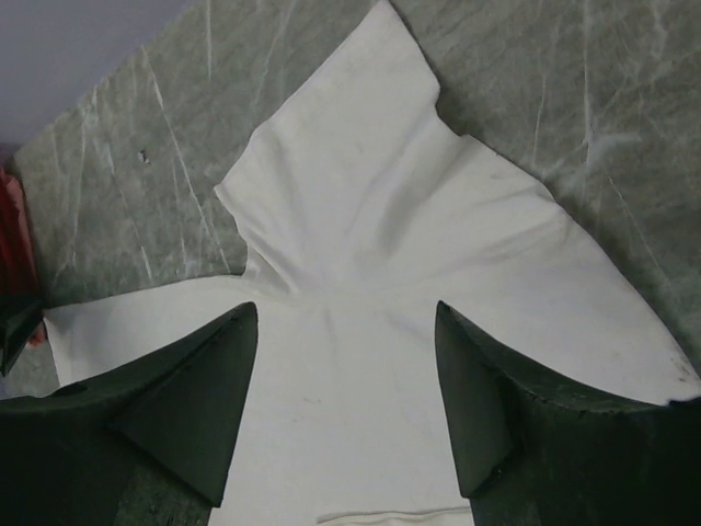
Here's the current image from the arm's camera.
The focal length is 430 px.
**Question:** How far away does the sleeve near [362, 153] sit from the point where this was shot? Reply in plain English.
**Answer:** Estimated at 27.0 cm.

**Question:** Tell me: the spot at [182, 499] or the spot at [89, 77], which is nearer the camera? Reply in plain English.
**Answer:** The spot at [182, 499] is the nearer one.

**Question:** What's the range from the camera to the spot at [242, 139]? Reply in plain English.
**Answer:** 32.3 cm, roughly.

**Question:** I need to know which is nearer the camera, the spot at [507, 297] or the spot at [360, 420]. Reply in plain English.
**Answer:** It looks like the spot at [507, 297] is nearer.

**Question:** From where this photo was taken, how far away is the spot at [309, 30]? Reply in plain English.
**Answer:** It's roughly 27.8 cm from the lens.

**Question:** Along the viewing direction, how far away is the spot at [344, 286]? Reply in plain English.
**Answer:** Maybe 29.1 cm.

